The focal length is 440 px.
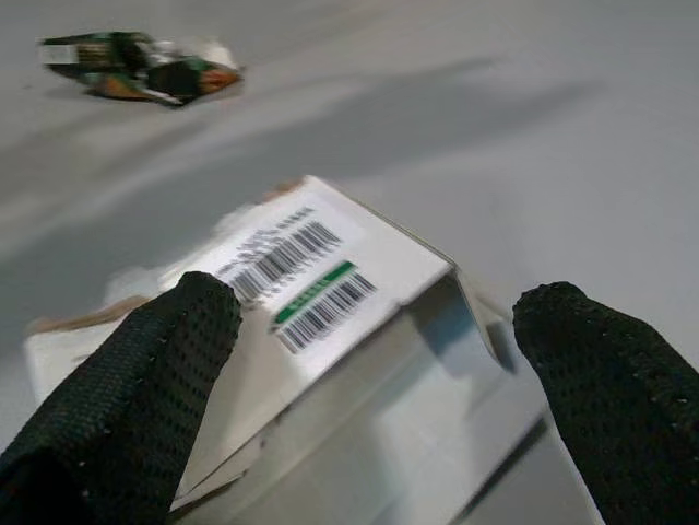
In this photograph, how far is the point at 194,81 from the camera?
0.886 feet

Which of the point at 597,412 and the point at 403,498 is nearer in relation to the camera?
the point at 597,412

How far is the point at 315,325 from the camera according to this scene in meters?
0.112

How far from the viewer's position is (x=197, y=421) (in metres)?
0.081

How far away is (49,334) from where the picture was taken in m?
0.124

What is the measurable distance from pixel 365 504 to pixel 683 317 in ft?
0.326

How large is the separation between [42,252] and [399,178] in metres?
0.146

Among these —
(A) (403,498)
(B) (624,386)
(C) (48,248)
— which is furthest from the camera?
(C) (48,248)

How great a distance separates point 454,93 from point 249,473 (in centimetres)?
20.9

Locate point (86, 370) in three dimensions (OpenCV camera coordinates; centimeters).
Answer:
(-3.8, 1.6, 6.4)

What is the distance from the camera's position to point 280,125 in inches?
9.26

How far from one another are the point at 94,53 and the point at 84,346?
0.240 metres

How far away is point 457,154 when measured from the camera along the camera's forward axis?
0.643 feet

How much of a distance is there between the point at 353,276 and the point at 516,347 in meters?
0.049

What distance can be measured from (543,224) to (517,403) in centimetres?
7.1

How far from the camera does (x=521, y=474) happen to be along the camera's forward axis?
9.9 cm

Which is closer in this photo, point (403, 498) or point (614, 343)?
point (614, 343)

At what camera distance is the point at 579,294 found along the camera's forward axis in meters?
0.089

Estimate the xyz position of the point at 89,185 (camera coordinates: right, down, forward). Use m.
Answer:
(-0.124, -0.035, 0.210)

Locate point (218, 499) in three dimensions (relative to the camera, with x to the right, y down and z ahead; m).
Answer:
(-0.030, 0.055, 0.102)

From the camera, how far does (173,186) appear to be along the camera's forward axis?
0.650 feet

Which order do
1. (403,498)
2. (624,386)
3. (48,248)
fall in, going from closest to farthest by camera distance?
(624,386), (403,498), (48,248)
